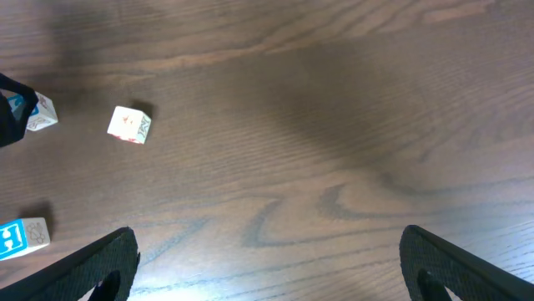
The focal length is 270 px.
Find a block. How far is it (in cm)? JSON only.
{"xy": [128, 128], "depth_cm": 28.3}
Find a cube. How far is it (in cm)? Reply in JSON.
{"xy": [43, 117], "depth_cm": 28.7}
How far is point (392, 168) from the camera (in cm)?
32.5
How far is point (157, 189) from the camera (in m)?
0.301
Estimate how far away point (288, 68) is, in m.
0.342
